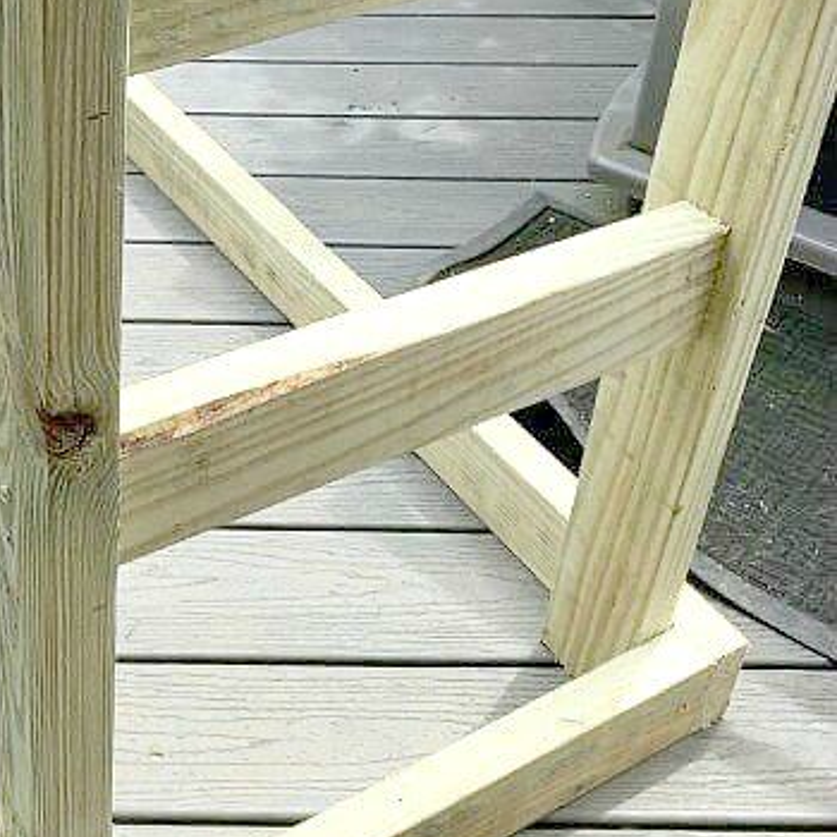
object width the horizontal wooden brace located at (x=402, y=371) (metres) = 0.1
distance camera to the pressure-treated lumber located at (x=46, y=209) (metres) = 1.3
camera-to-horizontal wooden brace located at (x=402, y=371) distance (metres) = 1.5
